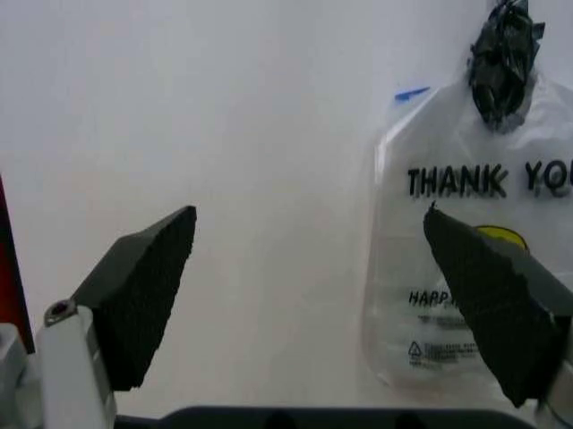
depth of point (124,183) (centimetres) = 48.5
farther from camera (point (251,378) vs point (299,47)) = point (251,378)
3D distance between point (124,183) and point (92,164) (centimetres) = 5.7
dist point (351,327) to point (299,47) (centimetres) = 35.9
